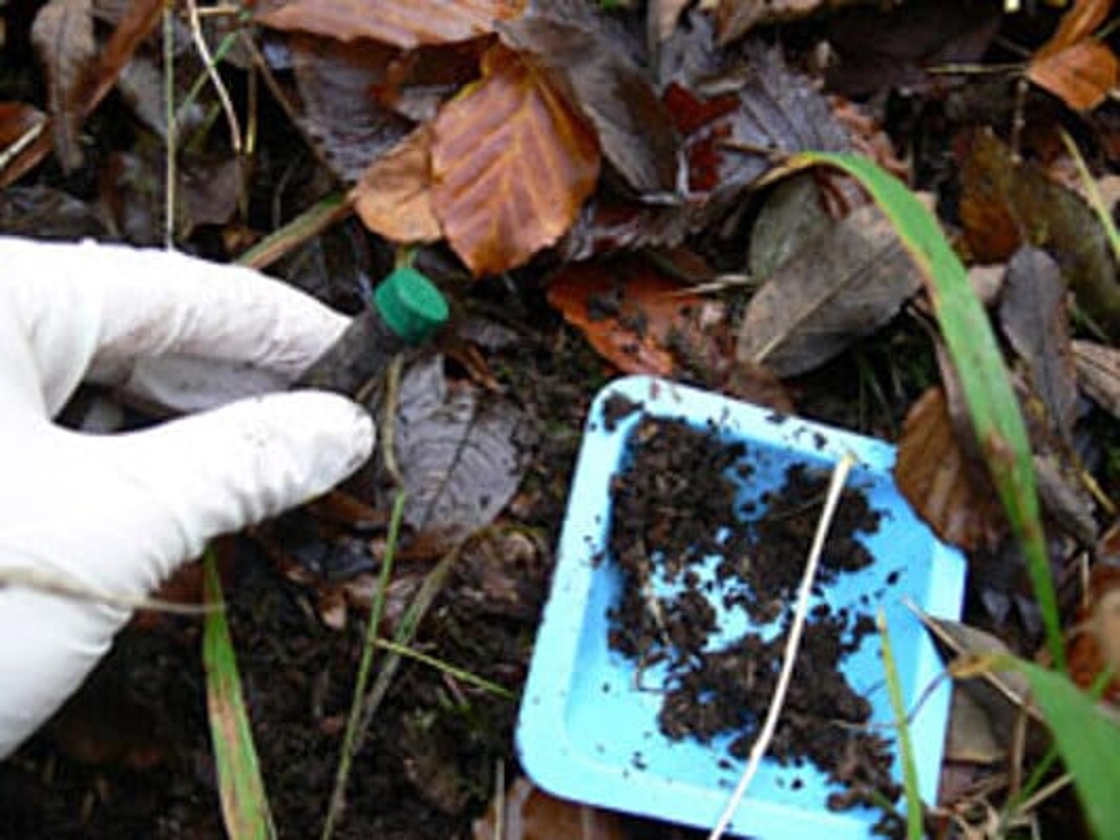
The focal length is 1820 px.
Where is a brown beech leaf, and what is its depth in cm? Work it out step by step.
Location: (509, 164)
Edge pixels: (494, 271), (522, 59)
Size in the image = √((522 − 494)² + (271 − 59)²) = 214 px
Physical size ≈ 4.9 cm
Depth = focal length × physical size / size in the image = 1820 × 4.9 / 214 = 41.7 cm
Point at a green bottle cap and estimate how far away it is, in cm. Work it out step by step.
Location: (410, 305)
Edge pixels: (387, 278), (433, 332)
Size in the image = √((433 − 387)² + (332 − 278)²) = 71 px
Physical size ≈ 1.5 cm
Depth = focal length × physical size / size in the image = 1820 × 1.5 / 71 = 38.5 cm
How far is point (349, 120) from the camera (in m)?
0.436
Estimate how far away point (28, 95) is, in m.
0.452
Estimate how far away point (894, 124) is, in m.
0.467
